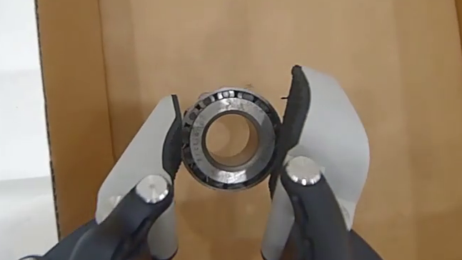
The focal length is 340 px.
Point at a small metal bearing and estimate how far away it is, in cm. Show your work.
Position in the image: (244, 169)
Opposite edges: (228, 189), (233, 87)
Size in the image = sqrt((233 - 228)**2 + (189 - 87)**2) = 102 px
True size ~ 3.5 cm
Distance = focal length * true size / size in the image = 340 * 3.5 / 102 = 11.7 cm
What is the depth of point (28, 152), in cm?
18.4
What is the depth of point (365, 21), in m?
0.184
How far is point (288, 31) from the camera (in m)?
0.183
